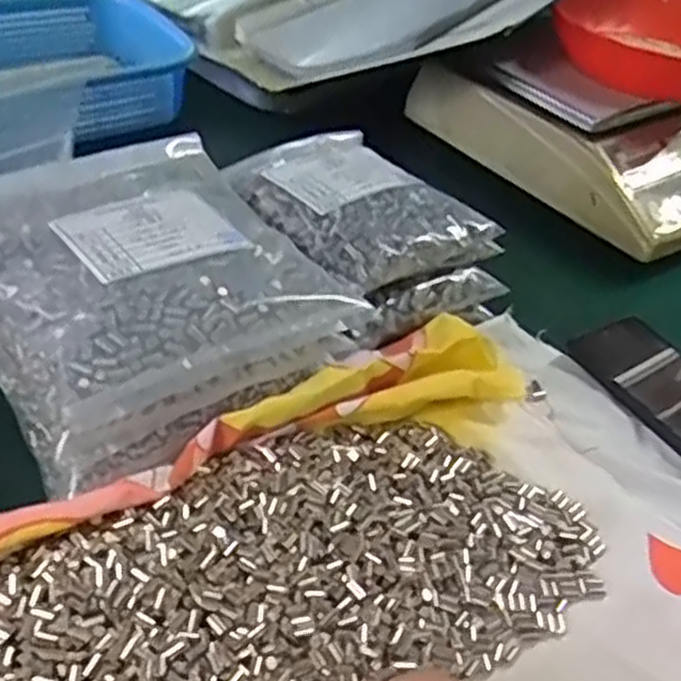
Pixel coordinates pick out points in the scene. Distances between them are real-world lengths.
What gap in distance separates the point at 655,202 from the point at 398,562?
0.45 meters

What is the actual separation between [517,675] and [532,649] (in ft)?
0.06

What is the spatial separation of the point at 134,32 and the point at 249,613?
0.72 metres

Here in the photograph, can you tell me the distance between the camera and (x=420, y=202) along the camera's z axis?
1.917 ft

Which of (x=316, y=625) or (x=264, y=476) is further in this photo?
(x=264, y=476)

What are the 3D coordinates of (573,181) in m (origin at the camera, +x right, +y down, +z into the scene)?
(0.208, -0.140, 0.724)

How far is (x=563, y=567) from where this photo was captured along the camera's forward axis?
0.45m

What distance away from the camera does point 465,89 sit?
806 mm

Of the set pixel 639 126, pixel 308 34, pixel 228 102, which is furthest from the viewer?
pixel 308 34

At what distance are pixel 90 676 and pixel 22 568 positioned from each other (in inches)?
2.76

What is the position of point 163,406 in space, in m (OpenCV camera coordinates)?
(-0.099, 0.038, 0.457)

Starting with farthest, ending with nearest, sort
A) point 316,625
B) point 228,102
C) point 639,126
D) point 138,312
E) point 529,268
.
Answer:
1. point 228,102
2. point 529,268
3. point 639,126
4. point 138,312
5. point 316,625

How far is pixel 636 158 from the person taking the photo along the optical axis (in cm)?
72.3

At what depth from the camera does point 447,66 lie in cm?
81.6

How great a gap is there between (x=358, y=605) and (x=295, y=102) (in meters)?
0.62

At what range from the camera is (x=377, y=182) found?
1.906 feet

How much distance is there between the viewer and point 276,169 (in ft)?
1.95

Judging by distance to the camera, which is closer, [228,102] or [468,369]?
[468,369]

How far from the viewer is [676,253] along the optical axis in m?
0.73

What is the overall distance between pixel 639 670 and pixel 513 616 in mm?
70

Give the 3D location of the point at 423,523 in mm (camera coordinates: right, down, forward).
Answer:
(48, 106, 460)

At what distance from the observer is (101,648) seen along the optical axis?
1.242 ft

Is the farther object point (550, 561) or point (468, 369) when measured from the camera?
point (468, 369)
